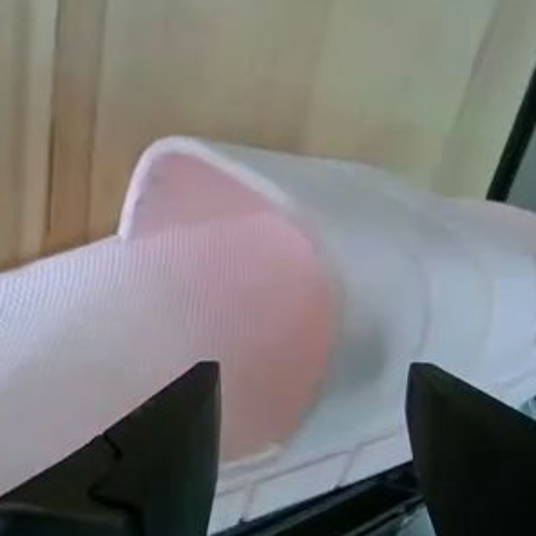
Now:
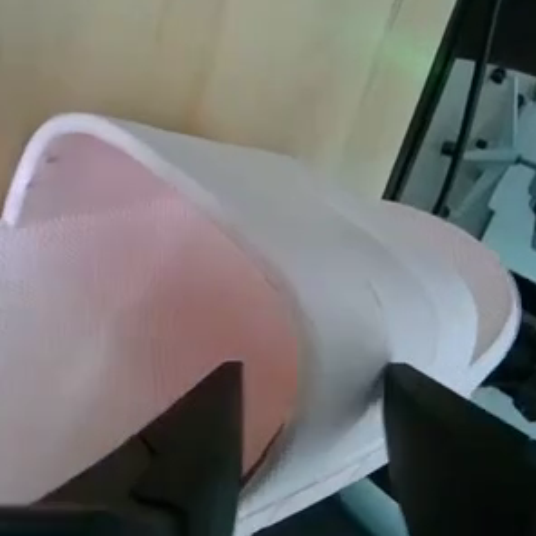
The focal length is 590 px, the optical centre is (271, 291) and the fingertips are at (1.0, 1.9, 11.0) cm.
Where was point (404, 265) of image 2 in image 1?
[468, 245]
